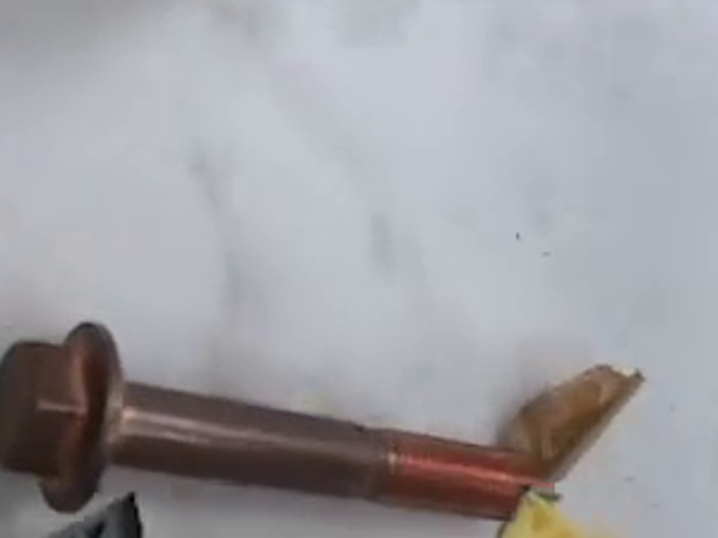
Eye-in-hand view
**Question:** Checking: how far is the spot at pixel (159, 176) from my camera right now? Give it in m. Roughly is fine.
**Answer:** Roughly 0.15 meters from the viewpoint.

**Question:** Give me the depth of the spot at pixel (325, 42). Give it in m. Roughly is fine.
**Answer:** 0.16 meters, roughly.

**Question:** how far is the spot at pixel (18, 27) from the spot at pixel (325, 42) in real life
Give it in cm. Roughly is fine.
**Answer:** Around 5 centimeters, point to point.

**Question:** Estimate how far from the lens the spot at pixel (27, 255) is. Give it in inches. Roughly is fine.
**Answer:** 5 inches or so.

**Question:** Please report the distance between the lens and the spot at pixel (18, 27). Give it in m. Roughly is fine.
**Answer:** Maybe 0.14 meters.

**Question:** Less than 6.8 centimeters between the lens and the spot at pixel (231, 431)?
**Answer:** No.

